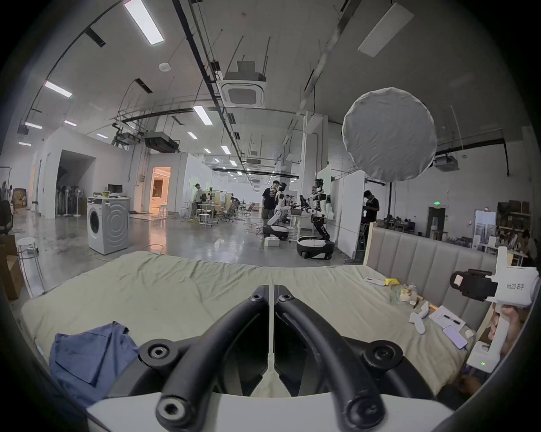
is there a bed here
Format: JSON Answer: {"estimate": true}
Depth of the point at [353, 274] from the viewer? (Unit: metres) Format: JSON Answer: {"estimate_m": 1.03}
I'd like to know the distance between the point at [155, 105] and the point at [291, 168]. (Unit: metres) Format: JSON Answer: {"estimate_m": 7.18}
